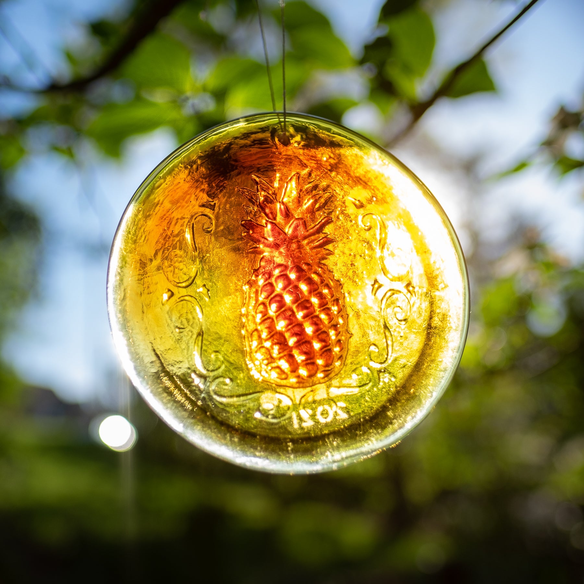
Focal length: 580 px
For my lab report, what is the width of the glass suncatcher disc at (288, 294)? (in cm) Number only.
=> 10.5
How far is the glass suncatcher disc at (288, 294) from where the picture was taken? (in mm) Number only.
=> 166
